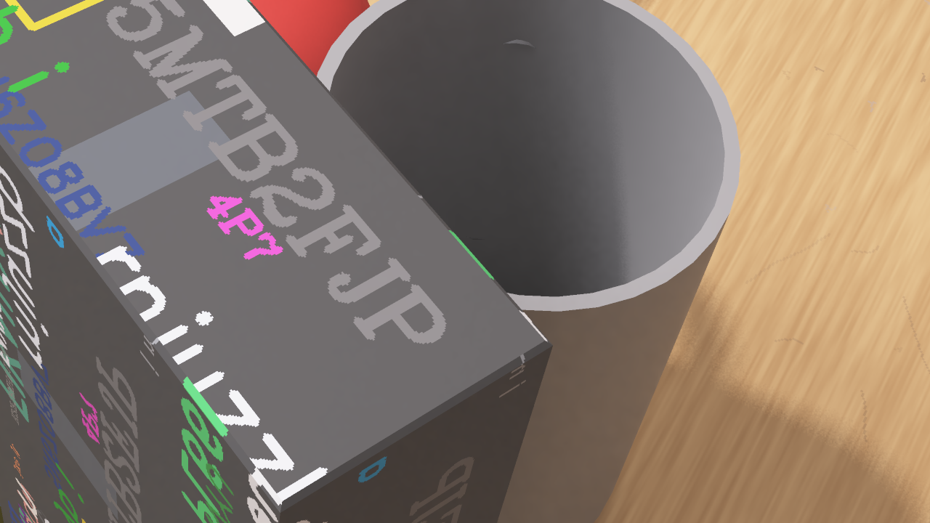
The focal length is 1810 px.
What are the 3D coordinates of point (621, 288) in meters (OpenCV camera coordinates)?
(0.027, 0.005, 0.318)

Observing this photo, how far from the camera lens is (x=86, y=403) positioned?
0.850 feet

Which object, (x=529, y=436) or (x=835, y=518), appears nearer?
(x=529, y=436)

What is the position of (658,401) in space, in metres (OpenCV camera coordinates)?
(0.047, 0.034, 0.437)

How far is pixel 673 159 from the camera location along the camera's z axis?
368 mm

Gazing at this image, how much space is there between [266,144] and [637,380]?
136 millimetres

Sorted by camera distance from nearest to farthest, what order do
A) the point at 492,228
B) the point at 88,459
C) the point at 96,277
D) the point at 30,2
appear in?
the point at 96,277
the point at 30,2
the point at 88,459
the point at 492,228

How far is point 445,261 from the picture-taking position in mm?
230

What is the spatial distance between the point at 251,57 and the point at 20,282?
4.8 centimetres

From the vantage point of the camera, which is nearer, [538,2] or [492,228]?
[538,2]

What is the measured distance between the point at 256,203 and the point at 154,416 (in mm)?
30

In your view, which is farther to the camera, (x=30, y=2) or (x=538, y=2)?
(x=538, y=2)

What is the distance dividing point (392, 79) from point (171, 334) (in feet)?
0.518

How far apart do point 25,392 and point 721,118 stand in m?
0.139

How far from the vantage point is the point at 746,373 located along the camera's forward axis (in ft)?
1.461

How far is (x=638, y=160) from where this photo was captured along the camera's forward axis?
1.249 feet

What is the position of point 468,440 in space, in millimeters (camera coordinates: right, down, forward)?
(1, 23, 232)

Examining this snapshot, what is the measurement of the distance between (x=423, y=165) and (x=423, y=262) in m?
0.173

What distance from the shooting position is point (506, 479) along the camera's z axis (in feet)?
0.832

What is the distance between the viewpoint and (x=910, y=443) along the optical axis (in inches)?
17.31

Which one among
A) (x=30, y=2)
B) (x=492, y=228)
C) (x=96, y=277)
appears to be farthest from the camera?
(x=492, y=228)

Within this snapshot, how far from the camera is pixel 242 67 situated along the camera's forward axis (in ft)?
0.799

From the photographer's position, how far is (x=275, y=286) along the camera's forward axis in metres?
0.224
